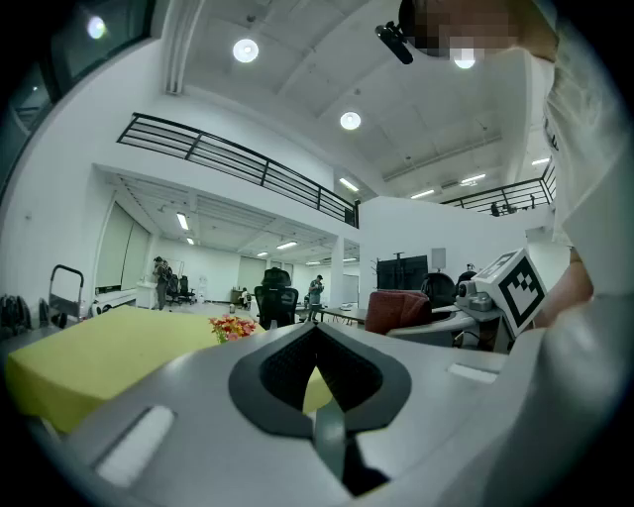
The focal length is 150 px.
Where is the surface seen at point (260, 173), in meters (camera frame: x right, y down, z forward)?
(-1.196, -1.621, 2.877)

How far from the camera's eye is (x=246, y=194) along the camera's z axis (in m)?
2.442

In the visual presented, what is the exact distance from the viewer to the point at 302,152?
12.522 ft

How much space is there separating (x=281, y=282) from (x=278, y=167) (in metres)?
2.820

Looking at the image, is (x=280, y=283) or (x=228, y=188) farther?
(x=228, y=188)

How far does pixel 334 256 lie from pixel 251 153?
3059 mm

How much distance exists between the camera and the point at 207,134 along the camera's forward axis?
2074 millimetres

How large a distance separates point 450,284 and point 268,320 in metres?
1.712

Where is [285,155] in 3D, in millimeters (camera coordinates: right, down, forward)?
(-778, -2395, 3412)

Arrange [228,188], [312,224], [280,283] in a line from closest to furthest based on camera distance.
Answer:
1. [280,283]
2. [228,188]
3. [312,224]

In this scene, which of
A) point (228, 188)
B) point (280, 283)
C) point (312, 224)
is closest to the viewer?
point (280, 283)

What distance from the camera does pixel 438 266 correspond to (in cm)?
237.3

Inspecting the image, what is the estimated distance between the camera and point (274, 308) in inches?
61.12

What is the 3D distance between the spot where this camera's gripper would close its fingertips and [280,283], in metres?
1.522

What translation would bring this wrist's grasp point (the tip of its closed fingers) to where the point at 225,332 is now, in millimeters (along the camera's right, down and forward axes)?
(-304, 216, 298)

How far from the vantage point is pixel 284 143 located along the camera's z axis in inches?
135.33

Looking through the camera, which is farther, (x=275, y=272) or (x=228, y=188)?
(x=228, y=188)

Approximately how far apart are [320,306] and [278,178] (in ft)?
9.653

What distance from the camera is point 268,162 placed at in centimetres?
293.7

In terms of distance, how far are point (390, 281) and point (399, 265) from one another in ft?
1.317

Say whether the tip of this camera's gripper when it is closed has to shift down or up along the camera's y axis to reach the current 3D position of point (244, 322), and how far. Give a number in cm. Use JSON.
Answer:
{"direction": "down", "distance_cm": 19.0}

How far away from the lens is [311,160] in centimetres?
401.2

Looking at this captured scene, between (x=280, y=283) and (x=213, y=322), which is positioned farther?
(x=280, y=283)

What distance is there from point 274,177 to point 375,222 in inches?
113.75

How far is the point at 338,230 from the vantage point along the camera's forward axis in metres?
3.834

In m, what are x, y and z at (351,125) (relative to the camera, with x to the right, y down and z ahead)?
(0.898, -3.229, 3.164)
